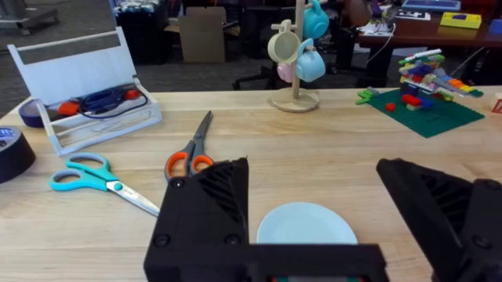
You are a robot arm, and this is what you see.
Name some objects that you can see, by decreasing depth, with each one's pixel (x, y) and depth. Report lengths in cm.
1. cardboard box: [201, 30]; 292.7 cm
2. blue mug: [316, 21]; 56.6 cm
3. green building baseplate: [444, 116]; 55.2 cm
4. purple tape roll: [28, 111]; 55.2 cm
5. blue cable: [107, 100]; 52.1 cm
6. white wooden tool box: [51, 82]; 51.9 cm
7. cream mug: [282, 47]; 51.7 cm
8. blue mug: [310, 66]; 51.7 cm
9. orange and black scissors: [193, 155]; 46.1 cm
10. turquoise scissors: [101, 178]; 42.1 cm
11. light blue plate: [300, 222]; 35.3 cm

